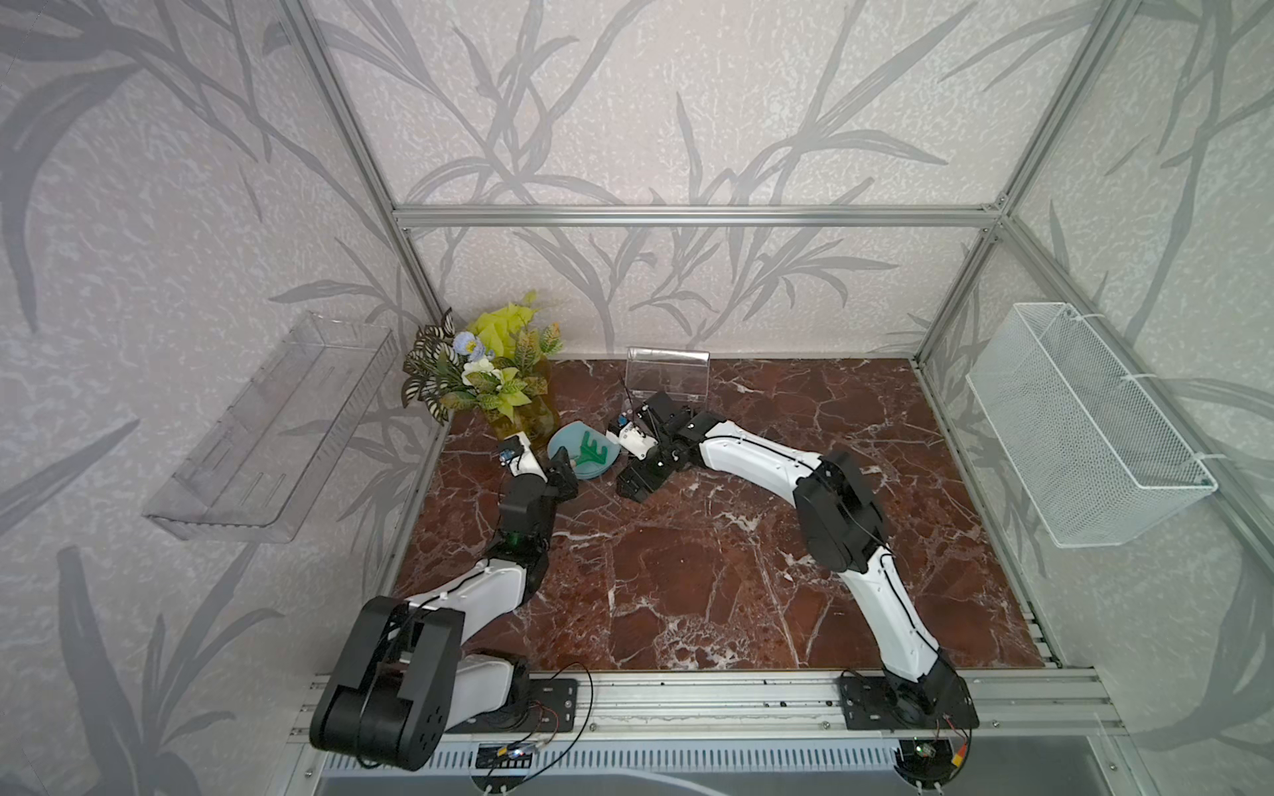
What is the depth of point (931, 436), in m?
1.082
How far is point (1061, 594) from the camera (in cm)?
85.2
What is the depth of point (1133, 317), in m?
0.724
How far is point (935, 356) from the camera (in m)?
1.232
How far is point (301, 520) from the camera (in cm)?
60.4
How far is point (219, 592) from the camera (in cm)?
61.5
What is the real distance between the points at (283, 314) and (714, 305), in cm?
81.6
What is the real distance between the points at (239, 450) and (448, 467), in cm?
40.3
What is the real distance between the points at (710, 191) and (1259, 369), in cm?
80.7
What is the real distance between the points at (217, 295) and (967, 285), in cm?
131.3
